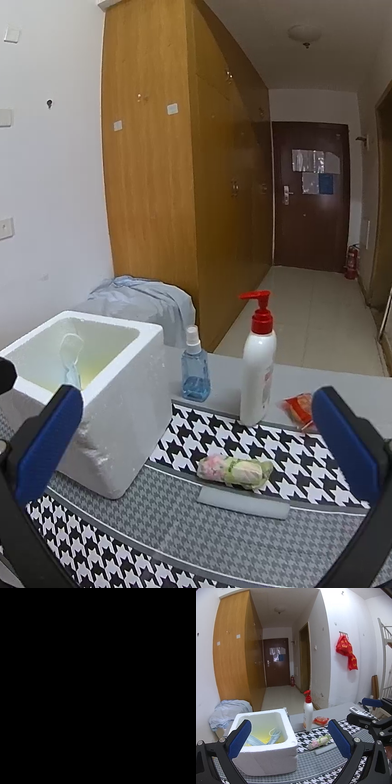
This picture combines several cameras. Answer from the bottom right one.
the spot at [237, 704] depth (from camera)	1.15 m
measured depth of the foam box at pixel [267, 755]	0.15 m
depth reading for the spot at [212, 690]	0.97 m
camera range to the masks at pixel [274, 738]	0.28 m
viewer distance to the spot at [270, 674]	3.75 m
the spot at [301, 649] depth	2.66 m
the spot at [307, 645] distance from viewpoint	2.62 m
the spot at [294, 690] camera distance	3.35 m
